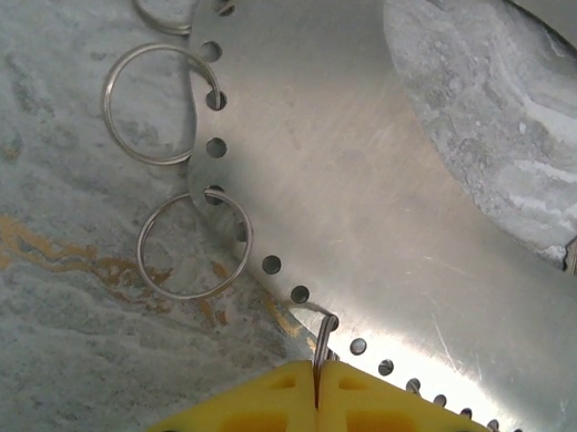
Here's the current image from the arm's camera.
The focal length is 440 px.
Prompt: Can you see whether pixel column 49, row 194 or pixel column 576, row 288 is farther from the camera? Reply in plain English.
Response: Between pixel column 49, row 194 and pixel column 576, row 288, the more distant from the lens is pixel column 576, row 288.

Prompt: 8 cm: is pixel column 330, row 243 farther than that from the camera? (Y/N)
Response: Y

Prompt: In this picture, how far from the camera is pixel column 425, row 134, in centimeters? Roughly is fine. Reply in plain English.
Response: The depth of pixel column 425, row 134 is 11 cm.

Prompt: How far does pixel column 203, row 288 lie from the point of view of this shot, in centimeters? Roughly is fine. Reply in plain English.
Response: Pixel column 203, row 288 appears at a camera distance of 10 cm.

